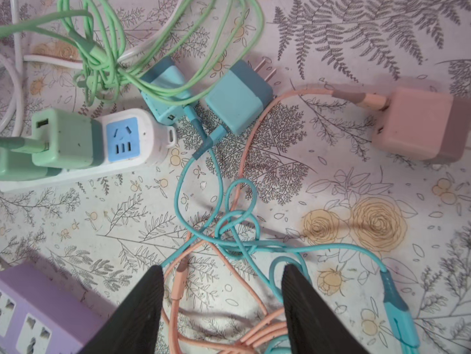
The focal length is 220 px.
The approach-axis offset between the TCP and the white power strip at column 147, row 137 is 12 centimeters.
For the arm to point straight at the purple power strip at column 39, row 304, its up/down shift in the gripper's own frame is 12 centimeters down.
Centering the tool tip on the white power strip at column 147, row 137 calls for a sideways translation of 7 centimeters left.
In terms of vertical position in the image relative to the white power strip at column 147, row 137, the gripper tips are further down.
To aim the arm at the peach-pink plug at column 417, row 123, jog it 13 centimeters right and 4 centimeters up.
